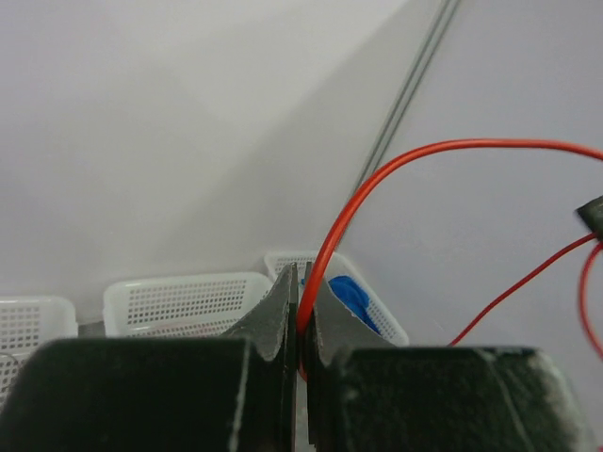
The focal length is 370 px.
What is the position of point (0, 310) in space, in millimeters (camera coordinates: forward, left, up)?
(579, 486, -131)

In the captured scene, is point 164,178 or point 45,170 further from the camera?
point 164,178

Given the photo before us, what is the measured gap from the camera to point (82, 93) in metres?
0.511

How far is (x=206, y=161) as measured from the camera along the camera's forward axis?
690 mm

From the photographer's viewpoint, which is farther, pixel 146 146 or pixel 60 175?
pixel 146 146

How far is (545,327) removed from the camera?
67.8cm

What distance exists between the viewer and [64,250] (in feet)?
2.066

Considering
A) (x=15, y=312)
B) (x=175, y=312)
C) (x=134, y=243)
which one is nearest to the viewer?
(x=15, y=312)

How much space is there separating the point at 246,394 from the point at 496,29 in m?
0.880

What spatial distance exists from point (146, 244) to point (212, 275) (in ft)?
0.495

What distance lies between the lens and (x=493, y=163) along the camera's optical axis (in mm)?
737

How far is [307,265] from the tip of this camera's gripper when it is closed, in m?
0.868

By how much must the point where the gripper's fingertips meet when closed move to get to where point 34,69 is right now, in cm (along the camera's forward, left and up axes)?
(31.6, 34.5, 22.0)

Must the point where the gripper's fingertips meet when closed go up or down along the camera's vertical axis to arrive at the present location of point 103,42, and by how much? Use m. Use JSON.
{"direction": "up", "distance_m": 0.267}

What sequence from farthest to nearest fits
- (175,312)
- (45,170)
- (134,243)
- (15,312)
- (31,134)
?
(175,312)
(134,243)
(15,312)
(45,170)
(31,134)

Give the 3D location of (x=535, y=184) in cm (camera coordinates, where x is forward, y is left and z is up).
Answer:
(68.0, -42.5, 8.1)

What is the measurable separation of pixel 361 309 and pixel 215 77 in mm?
598

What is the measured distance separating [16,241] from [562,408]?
0.726 m

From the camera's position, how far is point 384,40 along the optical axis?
0.762 metres

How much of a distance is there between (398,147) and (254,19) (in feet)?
1.526

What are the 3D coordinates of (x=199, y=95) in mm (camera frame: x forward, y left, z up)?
(609, 178, 219)

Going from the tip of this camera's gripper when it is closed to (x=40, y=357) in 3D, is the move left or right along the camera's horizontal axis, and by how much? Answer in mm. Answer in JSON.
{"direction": "left", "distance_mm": 22}

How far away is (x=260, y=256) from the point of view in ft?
3.098

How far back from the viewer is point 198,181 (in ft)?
2.312

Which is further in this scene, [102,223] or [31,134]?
[102,223]

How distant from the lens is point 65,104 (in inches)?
19.94

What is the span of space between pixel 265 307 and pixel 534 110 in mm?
759
